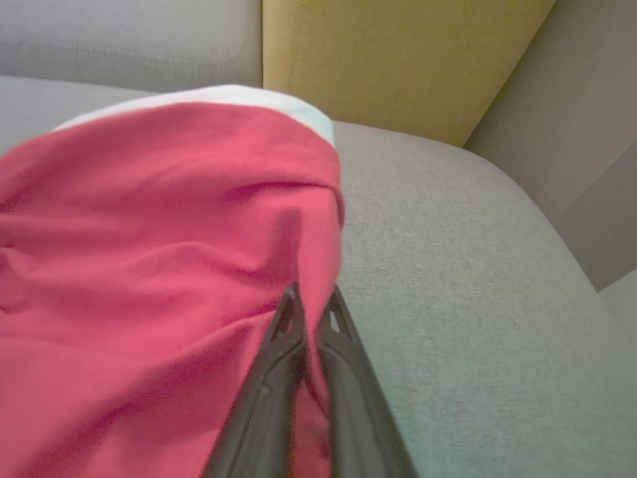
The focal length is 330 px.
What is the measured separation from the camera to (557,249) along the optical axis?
11.27 inches

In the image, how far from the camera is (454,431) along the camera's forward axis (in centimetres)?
15.6

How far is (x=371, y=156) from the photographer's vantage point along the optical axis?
1.051 feet

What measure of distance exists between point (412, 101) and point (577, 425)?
37.0 cm

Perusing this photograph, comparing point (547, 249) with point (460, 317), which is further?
point (547, 249)

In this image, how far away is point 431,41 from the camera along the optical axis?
373 millimetres

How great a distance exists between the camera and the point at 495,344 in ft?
0.65

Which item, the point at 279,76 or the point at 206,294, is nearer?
the point at 206,294

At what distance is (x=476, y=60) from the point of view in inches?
15.53

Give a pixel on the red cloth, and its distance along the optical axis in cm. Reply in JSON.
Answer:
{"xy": [148, 266], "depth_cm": 12.2}

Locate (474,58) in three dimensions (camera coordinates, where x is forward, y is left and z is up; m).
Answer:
(0.393, -0.179, 0.206)

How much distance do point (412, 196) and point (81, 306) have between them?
0.25m

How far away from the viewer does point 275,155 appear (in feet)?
0.37

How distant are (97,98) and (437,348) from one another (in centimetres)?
32.5

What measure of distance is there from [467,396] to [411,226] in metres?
0.13

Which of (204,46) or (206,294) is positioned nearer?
(206,294)

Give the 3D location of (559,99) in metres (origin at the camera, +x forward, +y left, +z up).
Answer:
(0.364, -0.259, 0.149)

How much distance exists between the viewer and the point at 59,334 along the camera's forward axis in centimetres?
11.6
